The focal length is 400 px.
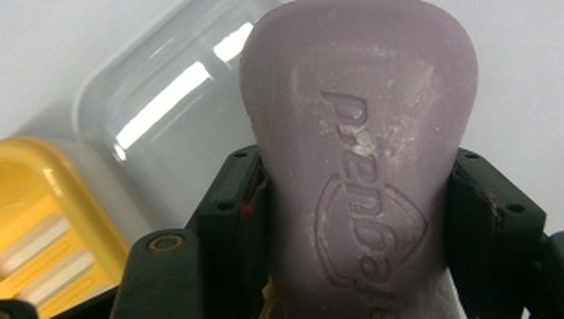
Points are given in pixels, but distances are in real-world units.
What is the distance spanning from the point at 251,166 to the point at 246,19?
0.320ft

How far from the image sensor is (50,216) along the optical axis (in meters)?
0.174

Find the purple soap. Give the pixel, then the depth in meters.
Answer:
(362, 172), 0.073 meters

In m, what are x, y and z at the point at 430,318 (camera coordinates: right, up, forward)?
(0.029, -0.030, 0.074)

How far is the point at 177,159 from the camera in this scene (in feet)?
0.562

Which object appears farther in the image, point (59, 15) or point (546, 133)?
point (59, 15)

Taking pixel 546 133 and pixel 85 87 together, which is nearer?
pixel 546 133

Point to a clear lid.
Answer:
[164,93]

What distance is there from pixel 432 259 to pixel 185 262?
0.046m

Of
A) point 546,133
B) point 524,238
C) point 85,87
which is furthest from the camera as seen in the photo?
point 85,87

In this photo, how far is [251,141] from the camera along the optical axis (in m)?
0.166

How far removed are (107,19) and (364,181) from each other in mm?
147

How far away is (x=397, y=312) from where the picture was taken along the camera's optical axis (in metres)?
0.072

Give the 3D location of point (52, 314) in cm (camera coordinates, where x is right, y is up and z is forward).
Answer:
(-9.8, -6.6, 17.8)

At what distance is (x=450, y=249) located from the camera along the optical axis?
79mm

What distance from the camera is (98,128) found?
6.93 inches

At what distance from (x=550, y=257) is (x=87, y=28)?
0.601 feet

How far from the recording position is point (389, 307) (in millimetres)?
72

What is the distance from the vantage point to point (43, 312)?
0.585 feet
